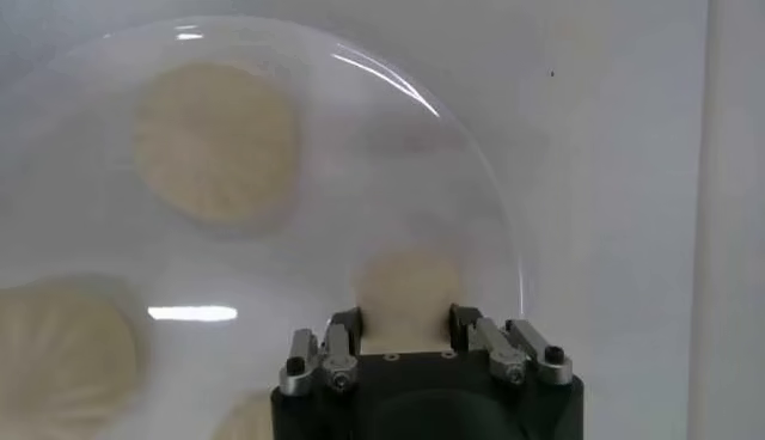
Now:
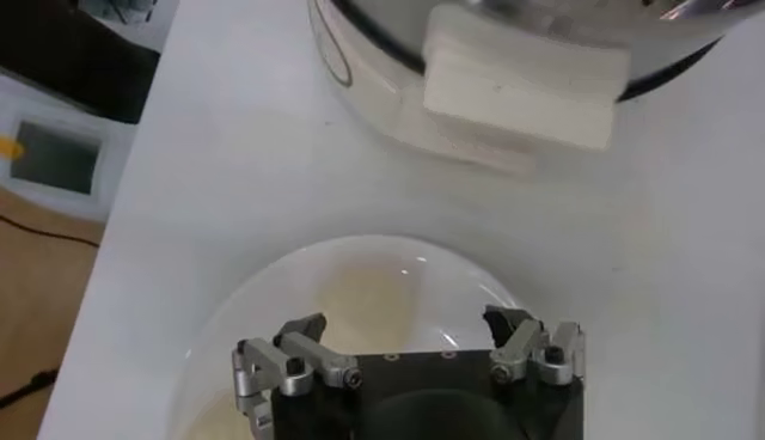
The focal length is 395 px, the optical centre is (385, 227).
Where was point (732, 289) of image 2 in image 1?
[681, 93]
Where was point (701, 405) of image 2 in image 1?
[657, 223]
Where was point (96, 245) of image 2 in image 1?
out of view
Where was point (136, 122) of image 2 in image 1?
out of view
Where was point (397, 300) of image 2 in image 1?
[285, 121]
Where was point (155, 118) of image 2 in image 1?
out of view
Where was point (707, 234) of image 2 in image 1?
[654, 30]
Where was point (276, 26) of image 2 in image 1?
out of view
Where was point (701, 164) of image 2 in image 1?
out of view
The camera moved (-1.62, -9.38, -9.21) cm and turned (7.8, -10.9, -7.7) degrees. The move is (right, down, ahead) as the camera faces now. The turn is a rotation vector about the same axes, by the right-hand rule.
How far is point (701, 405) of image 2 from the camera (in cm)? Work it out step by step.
Match in image 1: (657, 223)
Lens distortion: small
With the camera's turn undone = (657, 223) rotated by (-7.8, 10.9, 7.7) degrees = (786, 331)
Disparity in x = 786 - 701 = 85 px
Pixels from centre = 786 - 385 = 401 px
Depth = (focal length * move right - pixels from centre * move ahead) / disparity = (395 * (-1.62) - 401 * (-9.21)) / 85 = (-639.9 - (-3693.21)) / 85 = 3053.31 / 85 = 35.9 cm
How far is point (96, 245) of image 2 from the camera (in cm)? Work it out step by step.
Match in image 1: out of view, so can't triangulate
Depth ≈ 97.3 cm
